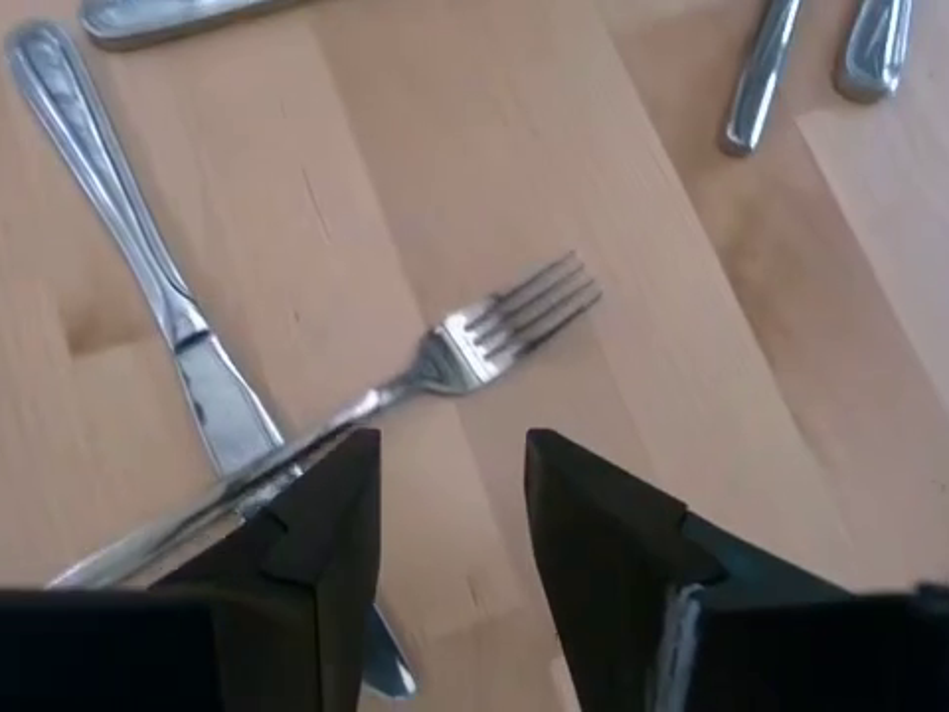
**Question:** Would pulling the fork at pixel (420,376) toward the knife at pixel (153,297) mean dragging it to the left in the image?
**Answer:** yes

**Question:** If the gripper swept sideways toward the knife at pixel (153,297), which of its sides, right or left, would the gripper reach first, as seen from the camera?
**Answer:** right

